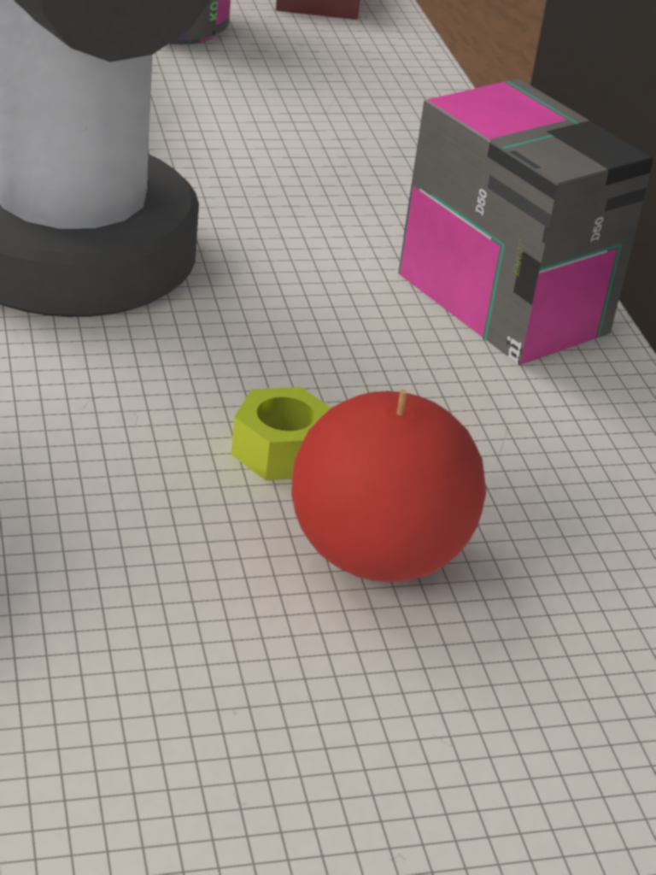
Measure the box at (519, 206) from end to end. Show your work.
True size ≈ 12.3 cm
Edges: (486, 340), (547, 95)
Size in pixels = √((547 − 486)² + (340 − 95)²) = 252 px
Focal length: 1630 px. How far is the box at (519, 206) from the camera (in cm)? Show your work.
Distance = focal length × true size ÷ size in pixels = 1630 × 12.3 ÷ 252 = 79.6 cm
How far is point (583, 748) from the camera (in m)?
0.577
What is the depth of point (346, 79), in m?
1.022
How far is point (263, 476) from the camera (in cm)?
68.2
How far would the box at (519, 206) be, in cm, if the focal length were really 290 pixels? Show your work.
Distance = focal length × true size ÷ size in pixels = 290 × 12.3 ÷ 252 = 14.2 cm
